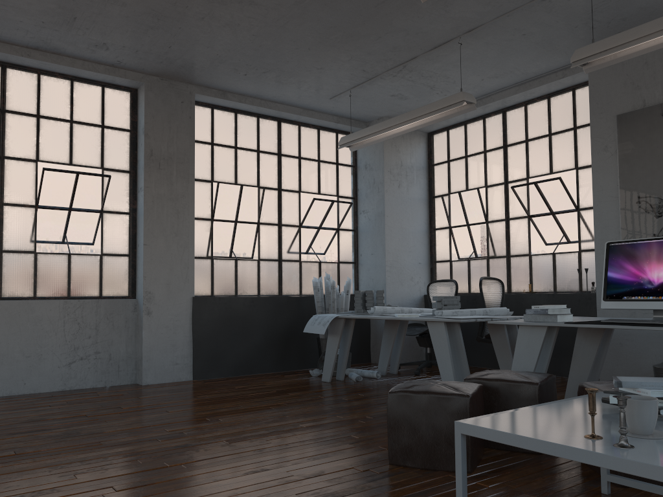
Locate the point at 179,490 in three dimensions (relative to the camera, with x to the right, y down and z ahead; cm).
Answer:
(-70, 105, 266)

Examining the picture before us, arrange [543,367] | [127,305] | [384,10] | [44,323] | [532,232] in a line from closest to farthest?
[543,367] → [384,10] → [44,323] → [127,305] → [532,232]

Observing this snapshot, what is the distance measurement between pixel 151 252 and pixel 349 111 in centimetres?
312

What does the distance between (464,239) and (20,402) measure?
5.40 meters

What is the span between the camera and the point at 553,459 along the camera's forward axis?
3.10 meters

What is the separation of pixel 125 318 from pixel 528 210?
15.2 ft

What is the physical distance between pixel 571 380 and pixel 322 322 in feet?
7.80

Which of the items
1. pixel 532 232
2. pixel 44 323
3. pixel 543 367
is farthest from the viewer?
pixel 532 232

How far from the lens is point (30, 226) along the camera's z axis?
5.59 m

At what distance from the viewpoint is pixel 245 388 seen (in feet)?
18.4

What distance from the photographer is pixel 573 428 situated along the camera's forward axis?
189 cm

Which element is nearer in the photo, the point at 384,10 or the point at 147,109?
the point at 384,10

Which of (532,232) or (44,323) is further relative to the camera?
(532,232)

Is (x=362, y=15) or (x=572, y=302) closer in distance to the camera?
(x=362, y=15)

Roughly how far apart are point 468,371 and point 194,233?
10.9 ft

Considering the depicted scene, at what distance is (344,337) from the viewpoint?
602cm

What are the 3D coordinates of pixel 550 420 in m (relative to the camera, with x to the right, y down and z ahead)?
(0.77, 0.55, 2.01)

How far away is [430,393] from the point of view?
2.94 meters

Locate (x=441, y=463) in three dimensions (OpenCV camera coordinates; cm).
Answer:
(55, 101, 290)

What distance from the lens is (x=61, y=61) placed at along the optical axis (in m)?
5.59

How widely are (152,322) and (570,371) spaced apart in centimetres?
404

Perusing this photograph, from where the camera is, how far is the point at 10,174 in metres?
5.51

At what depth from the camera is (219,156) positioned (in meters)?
6.81
